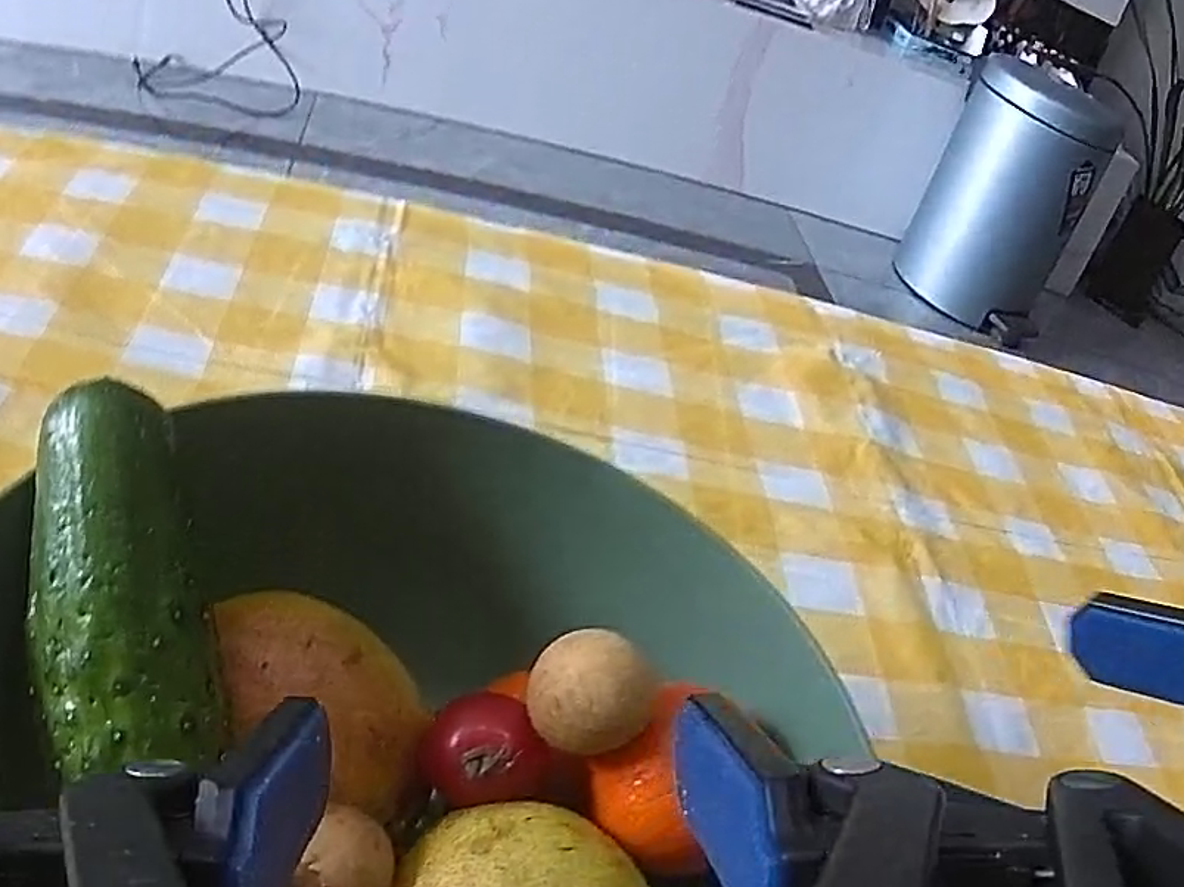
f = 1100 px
Is the cucumber at [123, 647] found to the left or right of the small red fruit at [482, 753] in this wrist-cam image?

Left.

one word, left or right: which side of the cucumber at [123, 647] is the large orange at [630, 787] on in the picture?

Right.

Compared to the green bowl at [475, 541], is the cucumber at [123, 647] more to the left or to the right in this photo?

Left.

To put the large orange at [630, 787] at the cucumber at [123, 647], which way in the frame must it move? Answer with up or down.

Up.

Is the small red fruit at [482, 753] narrow enough relative to a 1.2 centimeters gripper opening?

Nope.

relative to the camera, is the green bowl at [475, 541] farther or closer than the cucumber at [123, 647]?

Farther.

If someone slid the green bowl at [475, 541] over to the small red fruit at [482, 753], would it travel up or down in the frame?

Down.

